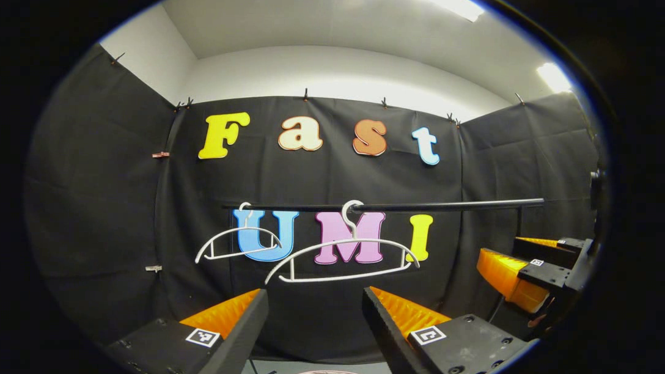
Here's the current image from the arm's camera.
Camera distance of the spot at pixel <258, 233>?

0.87 metres

What distance separates the spot at pixel <382, 179> from the camera?

1.04 metres

Estimate the distance that separates the spot at pixel <279, 150> and the spot at pixel <258, 233>.

0.50 metres

Along the viewing direction, how far away is the spot at pixel <235, 215>?

0.88 metres

Which is the more faraway one, the spot at pixel <205, 242> or the spot at pixel <436, 255>?

the spot at pixel <436, 255>

Range to the spot at pixel <322, 192>?

0.99 metres

Quick check: how far is the spot at pixel <436, 255> from the spot at pixel <235, 215>?

1.16 metres

